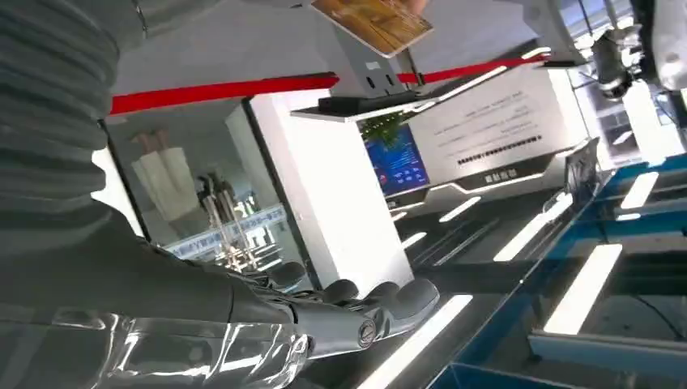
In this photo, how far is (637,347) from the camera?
6.341 ft

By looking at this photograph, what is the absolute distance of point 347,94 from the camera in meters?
1.259

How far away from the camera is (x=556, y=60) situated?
2848 mm

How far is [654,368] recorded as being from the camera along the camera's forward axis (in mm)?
1884

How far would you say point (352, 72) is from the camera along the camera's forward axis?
121.4cm

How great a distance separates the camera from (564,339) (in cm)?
222.8

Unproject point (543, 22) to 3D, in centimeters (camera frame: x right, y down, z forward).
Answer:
(169.8, -149.1, 295.3)

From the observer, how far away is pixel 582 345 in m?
2.133

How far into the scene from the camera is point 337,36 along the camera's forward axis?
1.224 metres

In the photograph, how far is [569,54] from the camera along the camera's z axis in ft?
9.380
